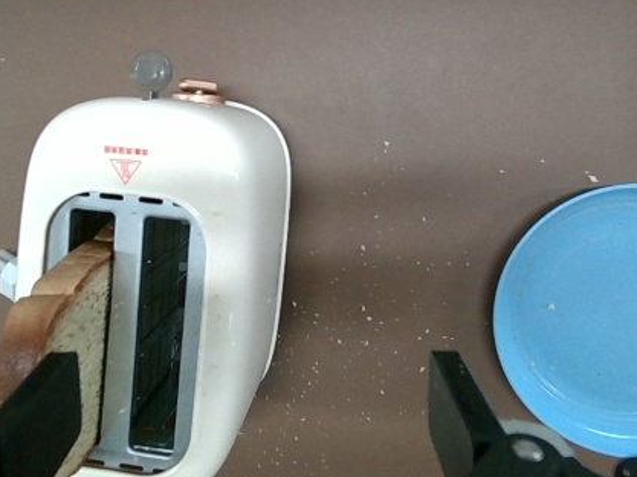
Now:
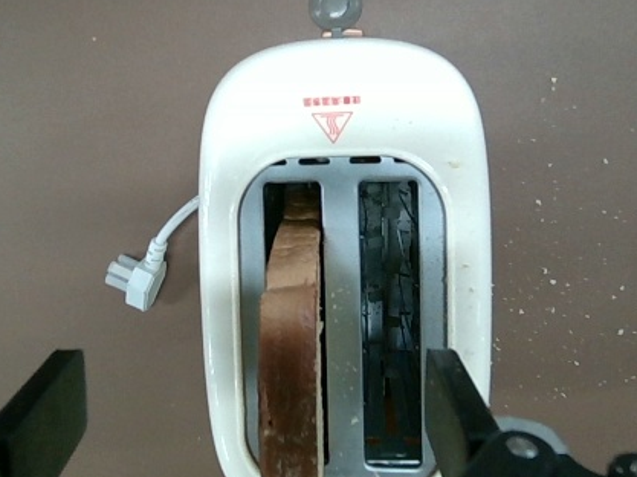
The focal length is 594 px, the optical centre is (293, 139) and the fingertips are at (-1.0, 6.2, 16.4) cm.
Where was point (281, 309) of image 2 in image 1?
[26, 311]
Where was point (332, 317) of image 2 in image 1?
[114, 323]
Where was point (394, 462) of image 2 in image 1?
[154, 449]
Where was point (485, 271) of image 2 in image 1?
[236, 301]
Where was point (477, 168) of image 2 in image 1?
[236, 219]
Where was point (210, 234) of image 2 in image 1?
[23, 244]
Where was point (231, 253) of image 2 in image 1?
[38, 261]
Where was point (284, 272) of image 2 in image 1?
[50, 283]
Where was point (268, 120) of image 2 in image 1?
[76, 159]
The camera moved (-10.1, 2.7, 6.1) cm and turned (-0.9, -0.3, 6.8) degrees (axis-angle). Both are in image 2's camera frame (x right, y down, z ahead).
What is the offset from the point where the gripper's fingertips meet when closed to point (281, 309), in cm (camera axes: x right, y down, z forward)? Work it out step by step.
In image 1: (26, 311)
Lens distortion: small
Corrected for the turn = (26, 311) rotated by (0.9, 0.3, -6.8) degrees = (53, 331)
Shift in x = 53 - 281 = -228 px
Pixels from centre = 53 - 293 = -240 px
Depth = (focal length * move right - pixels from centre * move ahead) / shift = (594 * (-10.1) - (-240) * 6.1) / (-228) = (-5999.4 - (-1464)) / (-228) = -4535.4 / (-228) = 19.9 cm
Right of the camera = (x - centre x) * depth / focal length = (281 - 293) * 19.9 / 594 = -0.4 cm
Down from the camera = (y - centre y) * depth / focal length = (309 - 139) * 19.9 / 594 = 5.7 cm
From the fingertips = (right, down, depth) - fingertips = (-0.4, 5.7, 19.9) - (-1.0, 6.2, 16.4) = (0.6, -0.5, 3.5) cm
Would the fingertips close on that exact spot? no
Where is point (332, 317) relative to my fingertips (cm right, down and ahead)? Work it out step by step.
In image 1: (114, 323)
Lens distortion: small
Corrected for the turn = (114, 323) rotated by (0.9, 0.3, -6.8) degrees = (141, 332)
Shift in x = 141 - 332 = -191 px
Pixels from centre = 141 - 293 = -152 px
Depth = (focal length * move right - pixels from centre * move ahead) / shift = (594 * (-10.1) - (-152) * 6.1) / (-191) = (-5999.4 - (-927.2)) / (-191) = -5072.2 / (-191) = 26.6 cm
Right of the camera = (x - centre x) * depth / focal length = (332 - 293) * 26.6 / 594 = 1.7 cm
Down from the camera = (y - centre y) * depth / focal length = (317 - 139) * 26.6 / 594 = 8.0 cm
From the fingertips = (right, down, depth) - fingertips = (1.7, 8.0, 26.6) - (-1.0, 6.2, 16.4) = (2.7, 1.8, 10.2) cm
Would the fingertips close on that exact spot? no
